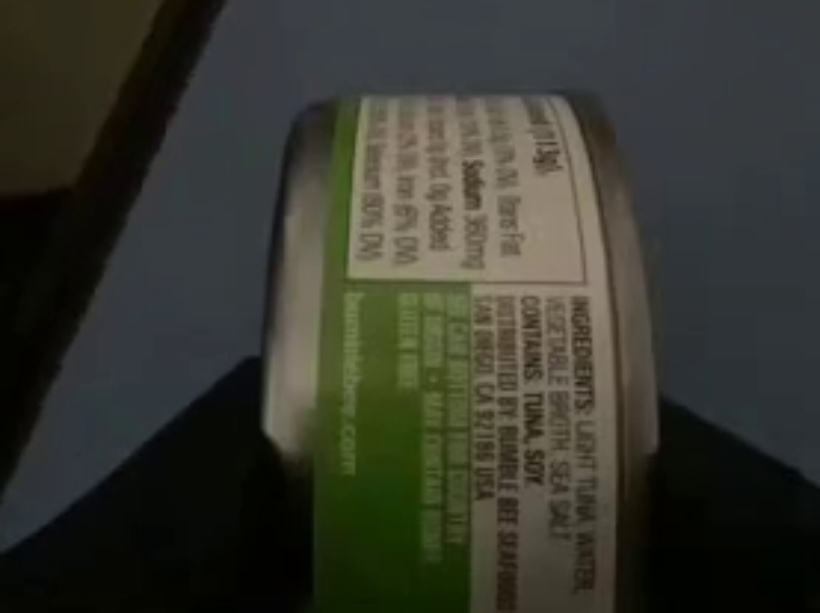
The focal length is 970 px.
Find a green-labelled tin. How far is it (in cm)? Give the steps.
Pixel: (466, 407)
Edge pixels: (264, 425), (654, 431)
Span in pixels = sqrt((654 - 264)^2 + (431 - 425)^2) = 390 px
True span: about 3.3 cm
Depth = focal length * true span / span in pixels = 970 * 3.3 / 390 = 8.2 cm
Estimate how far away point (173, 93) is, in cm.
20.6
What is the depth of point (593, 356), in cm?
8.2
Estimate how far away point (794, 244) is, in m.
0.158
